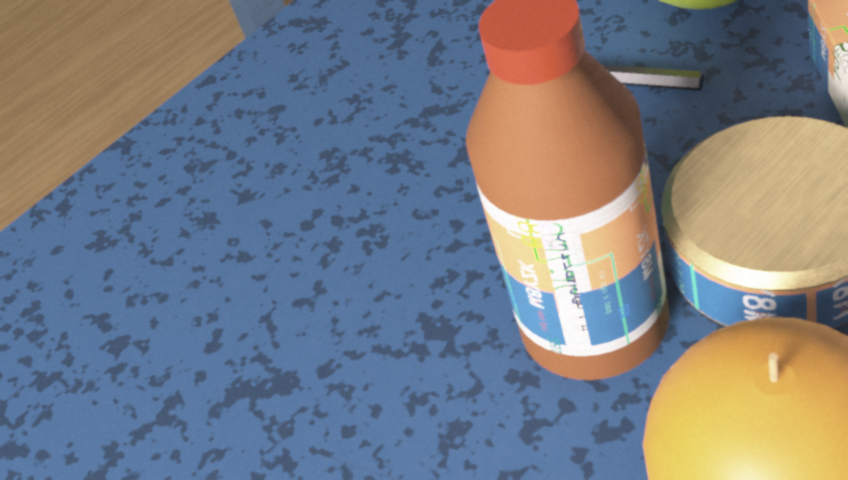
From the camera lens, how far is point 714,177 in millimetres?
458

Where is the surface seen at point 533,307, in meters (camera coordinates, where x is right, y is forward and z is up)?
(0.038, 0.433, -0.023)

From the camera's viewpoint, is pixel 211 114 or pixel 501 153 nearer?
pixel 501 153

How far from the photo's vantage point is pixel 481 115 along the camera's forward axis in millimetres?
391

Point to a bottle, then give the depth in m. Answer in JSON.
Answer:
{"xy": [567, 194], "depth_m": 0.384}

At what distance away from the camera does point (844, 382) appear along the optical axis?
34.7 cm

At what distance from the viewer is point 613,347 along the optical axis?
441mm

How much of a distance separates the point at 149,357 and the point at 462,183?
0.495 feet

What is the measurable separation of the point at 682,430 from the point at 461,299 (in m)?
0.15

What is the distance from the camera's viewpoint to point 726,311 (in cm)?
44.4

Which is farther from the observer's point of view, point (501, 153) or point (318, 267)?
point (318, 267)

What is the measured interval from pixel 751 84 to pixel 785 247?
0.425 ft

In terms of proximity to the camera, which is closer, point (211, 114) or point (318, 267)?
point (318, 267)

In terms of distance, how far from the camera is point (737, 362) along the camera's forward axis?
14.09 inches

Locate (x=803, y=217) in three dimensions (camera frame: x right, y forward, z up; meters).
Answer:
(0.133, 0.436, 0.008)

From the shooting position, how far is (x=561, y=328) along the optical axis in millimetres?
434

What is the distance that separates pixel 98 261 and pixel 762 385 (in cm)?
32.1

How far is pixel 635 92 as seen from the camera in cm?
55.1
